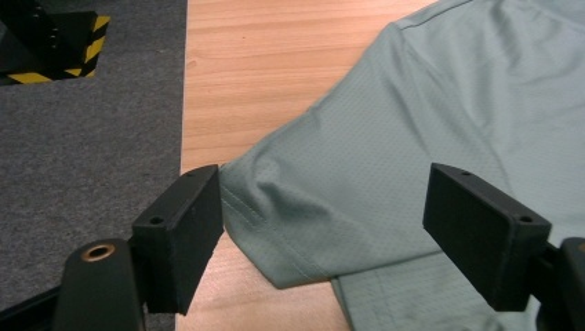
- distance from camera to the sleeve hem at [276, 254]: 5.6 inches.
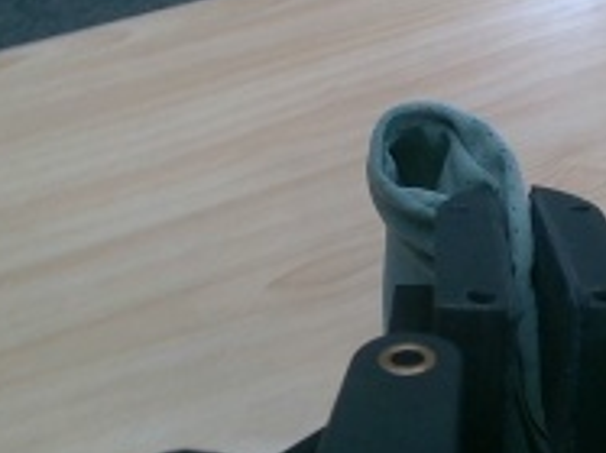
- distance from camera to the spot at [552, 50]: 13.2 inches.
